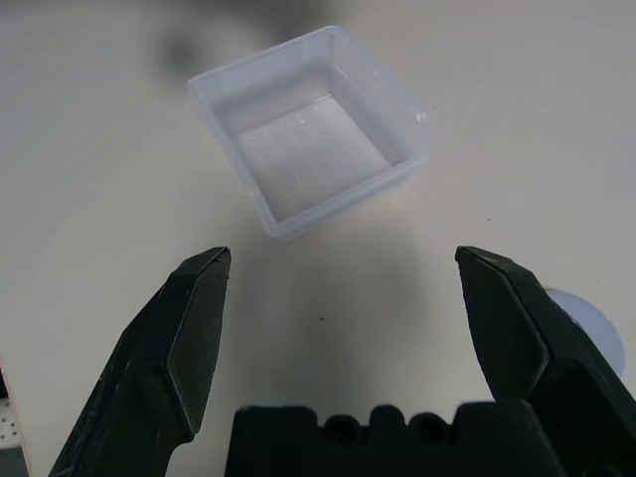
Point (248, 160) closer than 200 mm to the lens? No.
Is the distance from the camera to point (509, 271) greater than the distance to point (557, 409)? Yes.
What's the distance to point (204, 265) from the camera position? Roughly 108 mm.
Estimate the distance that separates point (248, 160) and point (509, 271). Roughly 180 mm.
